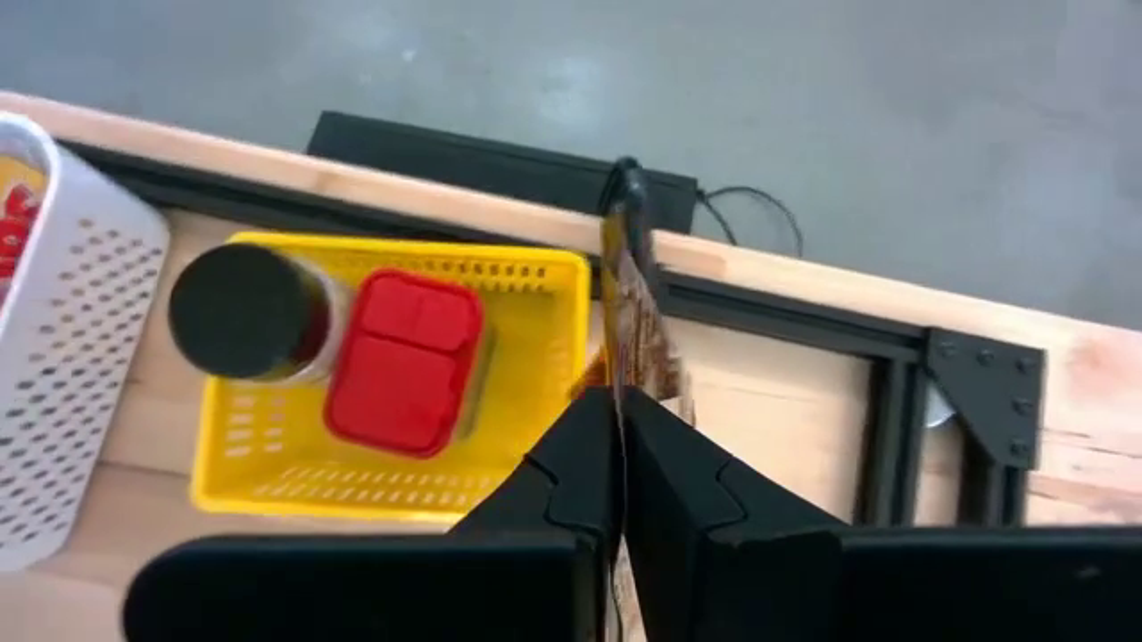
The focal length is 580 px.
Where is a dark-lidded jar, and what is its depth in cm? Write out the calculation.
Position in the image: (248, 309)
Edge pixels: (249, 245), (249, 378)
Size in the image = 378 - 245 = 133 px
Actual size ≈ 4.2 cm
Depth = focal length * actual size / size in the image = 580 * 4.2 / 133 = 18.3 cm
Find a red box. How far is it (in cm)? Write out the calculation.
Position in the image: (409, 359)
Edge pixels: (383, 448), (428, 279)
Size in the image = sqrt((428 - 383)^2 + (448 - 279)^2) = 175 px
Actual size ≈ 6.3 cm
Depth = focal length * actual size / size in the image = 580 * 6.3 / 175 = 20.9 cm
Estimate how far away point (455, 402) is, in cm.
21.2
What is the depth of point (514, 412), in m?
0.288
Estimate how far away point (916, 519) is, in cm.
29.3
